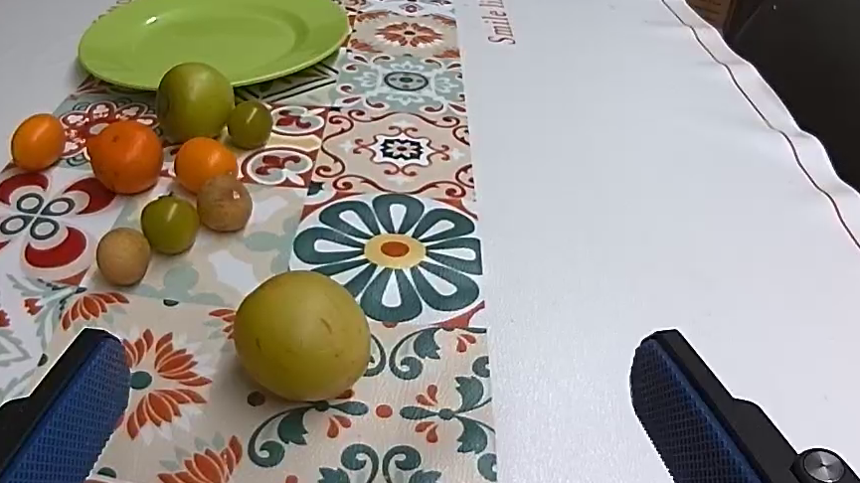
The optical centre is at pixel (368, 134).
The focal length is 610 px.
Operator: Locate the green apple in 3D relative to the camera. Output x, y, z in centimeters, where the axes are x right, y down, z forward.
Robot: -10.6, -2.9, 34.1
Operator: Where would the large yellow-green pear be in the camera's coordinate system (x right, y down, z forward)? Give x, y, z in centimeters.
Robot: -2.6, 6.2, 20.1
